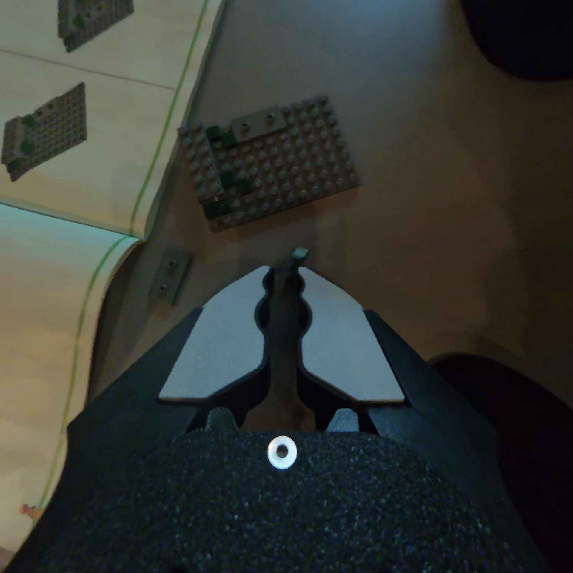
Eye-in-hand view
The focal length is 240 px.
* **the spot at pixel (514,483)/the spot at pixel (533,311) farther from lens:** spot at pixel (533,311)
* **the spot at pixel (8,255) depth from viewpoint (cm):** 13.1
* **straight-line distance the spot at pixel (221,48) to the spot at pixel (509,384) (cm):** 27.2
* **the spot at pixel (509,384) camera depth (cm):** 13.1
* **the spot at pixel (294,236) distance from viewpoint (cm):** 15.0
